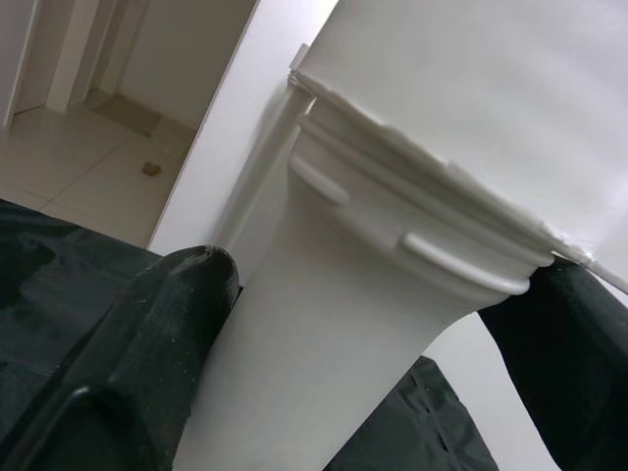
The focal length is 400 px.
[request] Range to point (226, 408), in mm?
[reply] 77 mm
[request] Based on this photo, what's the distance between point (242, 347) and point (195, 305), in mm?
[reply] 11 mm
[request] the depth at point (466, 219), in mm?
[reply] 54 mm
